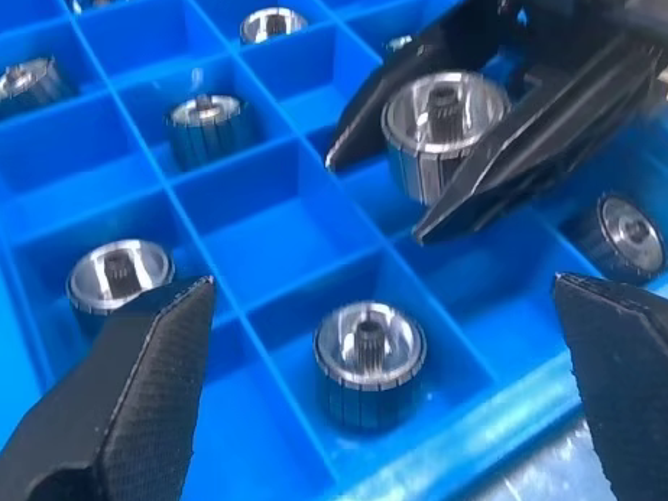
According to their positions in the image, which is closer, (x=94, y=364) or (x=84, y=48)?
(x=94, y=364)

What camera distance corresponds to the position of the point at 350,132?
17.8 centimetres

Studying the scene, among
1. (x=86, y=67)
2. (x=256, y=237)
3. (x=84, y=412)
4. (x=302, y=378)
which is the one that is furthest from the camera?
(x=86, y=67)

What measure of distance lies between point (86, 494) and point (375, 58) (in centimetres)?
21.4

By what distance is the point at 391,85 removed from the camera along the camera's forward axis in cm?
18.2

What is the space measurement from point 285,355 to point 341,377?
2.9cm

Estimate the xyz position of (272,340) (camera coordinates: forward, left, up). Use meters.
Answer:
(0.184, 0.020, -0.029)

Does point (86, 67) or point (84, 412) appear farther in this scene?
point (86, 67)

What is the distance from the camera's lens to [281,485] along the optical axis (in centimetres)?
16.2

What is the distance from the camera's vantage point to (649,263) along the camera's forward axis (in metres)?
0.195

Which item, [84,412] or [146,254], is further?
[146,254]

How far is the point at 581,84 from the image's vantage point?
153 millimetres

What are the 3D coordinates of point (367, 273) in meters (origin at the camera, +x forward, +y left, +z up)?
(0.189, -0.011, -0.008)

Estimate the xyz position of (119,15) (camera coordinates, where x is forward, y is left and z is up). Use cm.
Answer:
(25.2, 9.7, 10.7)

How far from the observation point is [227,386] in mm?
180

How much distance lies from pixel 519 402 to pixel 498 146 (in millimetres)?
65

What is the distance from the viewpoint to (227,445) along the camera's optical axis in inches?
6.61

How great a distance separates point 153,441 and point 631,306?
0.224 ft

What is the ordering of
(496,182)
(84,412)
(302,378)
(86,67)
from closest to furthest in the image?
1. (84,412)
2. (496,182)
3. (302,378)
4. (86,67)

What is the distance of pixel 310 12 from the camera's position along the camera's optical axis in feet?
0.880

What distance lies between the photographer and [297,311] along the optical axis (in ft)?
0.596

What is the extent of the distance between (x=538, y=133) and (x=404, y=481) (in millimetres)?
94

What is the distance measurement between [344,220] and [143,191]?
69 mm
